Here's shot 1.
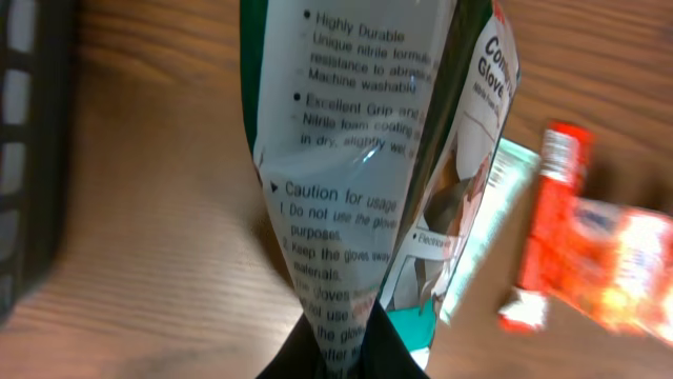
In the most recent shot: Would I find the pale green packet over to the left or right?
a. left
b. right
b.

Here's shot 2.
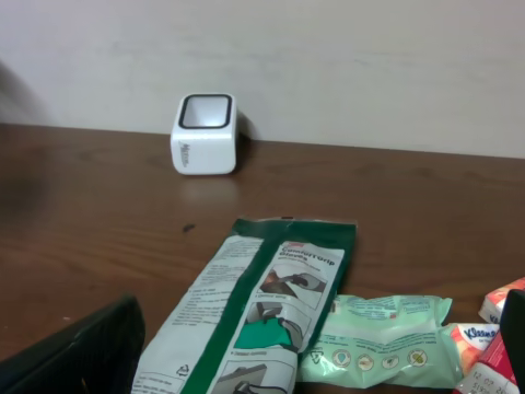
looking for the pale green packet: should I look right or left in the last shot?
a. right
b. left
a.

